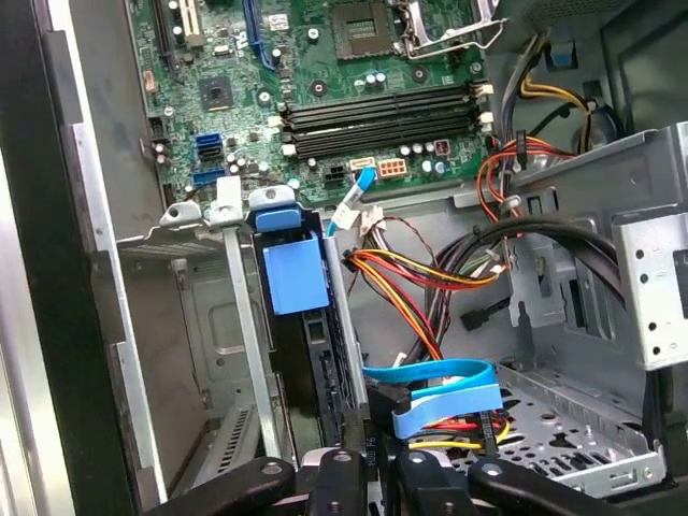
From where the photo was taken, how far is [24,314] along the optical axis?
0.14 m

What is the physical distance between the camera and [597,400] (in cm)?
24.7

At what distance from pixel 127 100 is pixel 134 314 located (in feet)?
0.44

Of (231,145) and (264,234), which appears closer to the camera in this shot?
(264,234)

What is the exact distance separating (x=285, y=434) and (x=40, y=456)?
8.1cm

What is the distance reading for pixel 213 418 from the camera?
11.94 inches

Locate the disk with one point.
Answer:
[309,360]

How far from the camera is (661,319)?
0.17 metres

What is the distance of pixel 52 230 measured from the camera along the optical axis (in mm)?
138

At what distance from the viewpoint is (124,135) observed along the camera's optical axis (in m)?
0.24

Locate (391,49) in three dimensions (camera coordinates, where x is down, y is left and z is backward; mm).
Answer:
(-156, -35, -308)

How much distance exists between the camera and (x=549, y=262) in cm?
27.7

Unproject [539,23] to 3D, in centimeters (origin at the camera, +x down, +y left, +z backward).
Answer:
(-16.9, -13.6, -29.4)

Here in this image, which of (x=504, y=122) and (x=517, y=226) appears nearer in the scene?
(x=517, y=226)

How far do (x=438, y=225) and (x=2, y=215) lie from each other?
262mm

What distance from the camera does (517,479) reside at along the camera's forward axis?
0.10 metres

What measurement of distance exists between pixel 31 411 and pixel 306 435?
94 mm
